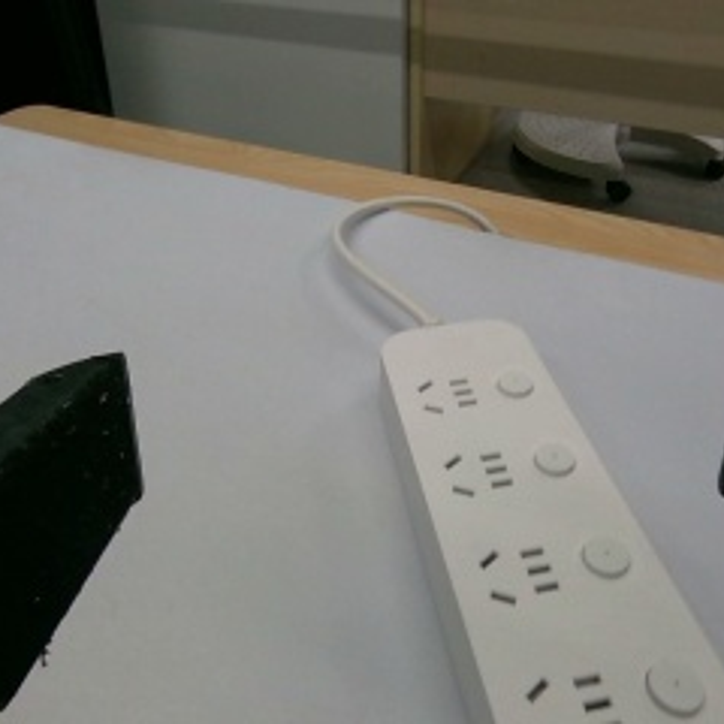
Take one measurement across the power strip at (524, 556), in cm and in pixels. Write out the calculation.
Physical span ≈ 7.3 cm
Edges: (438, 609), (621, 499)
Span in the image = sqrt((621 - 438)^2 + (609 - 499)^2) = 214 px
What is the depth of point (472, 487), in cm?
23.1
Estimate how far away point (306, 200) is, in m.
0.47
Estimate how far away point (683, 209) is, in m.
1.75
